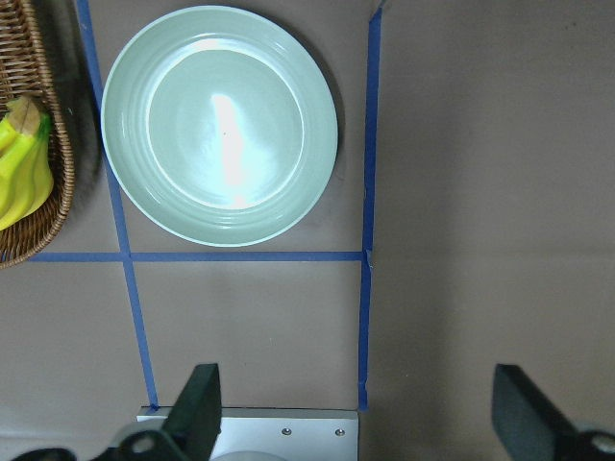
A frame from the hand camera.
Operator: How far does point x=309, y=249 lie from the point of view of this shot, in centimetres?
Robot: Looks like 43.4 cm.
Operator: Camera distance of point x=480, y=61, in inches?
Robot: I'd estimate 14.5 in.
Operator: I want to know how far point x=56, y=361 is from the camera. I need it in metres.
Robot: Somewhere near 0.495 m.
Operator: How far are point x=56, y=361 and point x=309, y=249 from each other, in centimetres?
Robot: 31.5 cm
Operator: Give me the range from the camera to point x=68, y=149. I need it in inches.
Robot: The camera is 14.0 in from point x=68, y=149.
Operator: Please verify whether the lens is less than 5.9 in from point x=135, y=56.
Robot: No
